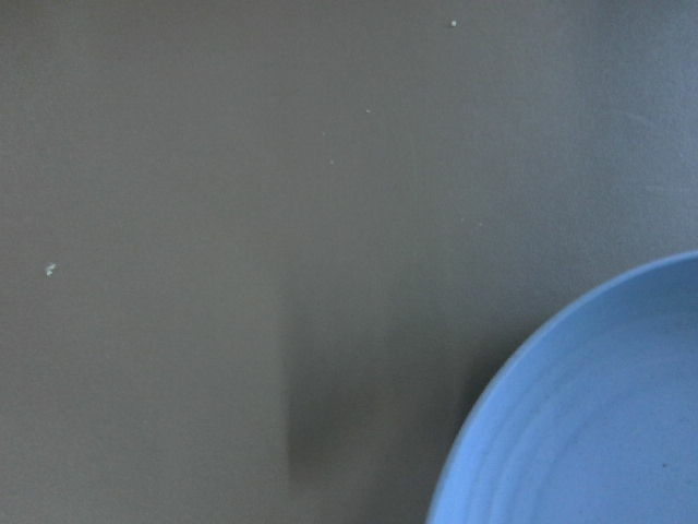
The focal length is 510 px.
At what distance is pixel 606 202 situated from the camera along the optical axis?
19.3 centimetres

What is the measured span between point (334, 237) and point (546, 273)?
8.0 cm

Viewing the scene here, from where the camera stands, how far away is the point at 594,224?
191 millimetres

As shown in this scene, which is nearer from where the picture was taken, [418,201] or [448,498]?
[448,498]

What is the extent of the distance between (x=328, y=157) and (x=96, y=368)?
10.8cm

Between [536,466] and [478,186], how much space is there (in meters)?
0.101

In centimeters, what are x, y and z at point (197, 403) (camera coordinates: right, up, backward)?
(-5.2, -4.7, -17.3)

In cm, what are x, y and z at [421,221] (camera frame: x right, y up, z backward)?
(2.6, 1.6, -18.6)

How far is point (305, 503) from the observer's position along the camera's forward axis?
0.565ft

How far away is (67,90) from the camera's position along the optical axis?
0.179 m

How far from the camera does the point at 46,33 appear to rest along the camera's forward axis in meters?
0.181

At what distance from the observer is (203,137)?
18.2 cm

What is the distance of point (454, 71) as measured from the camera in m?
0.192

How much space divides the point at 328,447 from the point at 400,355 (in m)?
0.040

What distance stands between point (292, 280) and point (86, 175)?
8.1cm

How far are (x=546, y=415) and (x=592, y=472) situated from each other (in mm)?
28

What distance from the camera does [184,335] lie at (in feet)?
0.572

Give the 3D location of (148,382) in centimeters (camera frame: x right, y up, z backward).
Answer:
(-6.8, -4.0, -17.2)

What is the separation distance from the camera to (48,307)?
0.172m
